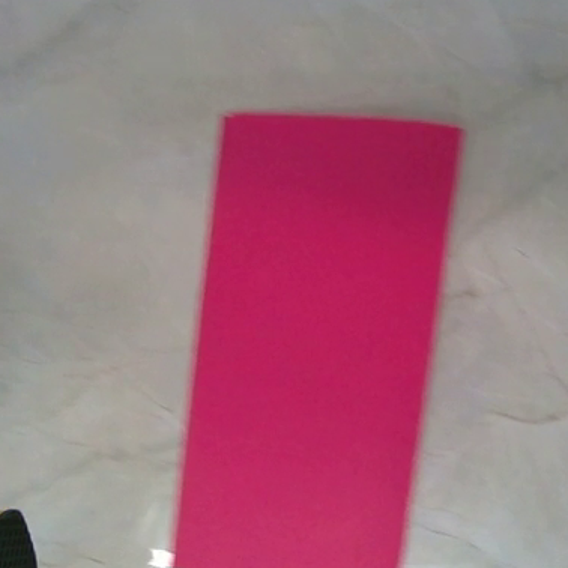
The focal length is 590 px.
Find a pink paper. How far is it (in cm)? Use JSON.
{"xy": [331, 217], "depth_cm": 23.1}
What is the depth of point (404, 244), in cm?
22.5
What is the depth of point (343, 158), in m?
0.23
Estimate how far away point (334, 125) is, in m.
0.23
